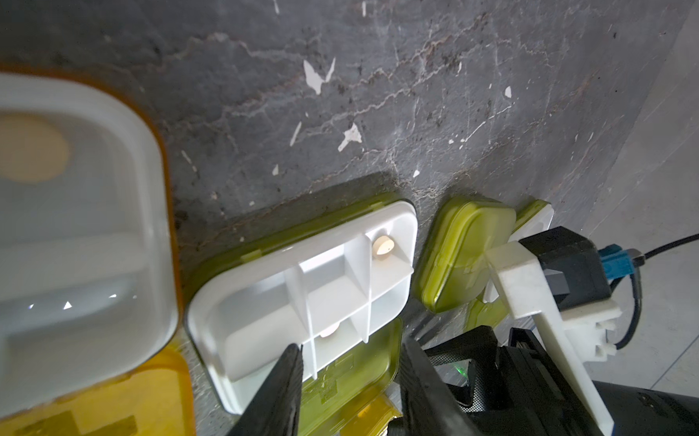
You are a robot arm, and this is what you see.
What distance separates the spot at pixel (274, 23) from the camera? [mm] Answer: 69 mm.
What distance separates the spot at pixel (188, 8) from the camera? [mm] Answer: 58 mm.
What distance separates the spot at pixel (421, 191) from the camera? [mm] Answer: 139 mm.
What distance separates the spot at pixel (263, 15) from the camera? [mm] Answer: 67 mm.
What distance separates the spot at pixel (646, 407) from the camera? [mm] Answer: 135 mm.
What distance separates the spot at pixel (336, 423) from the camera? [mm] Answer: 174 mm.
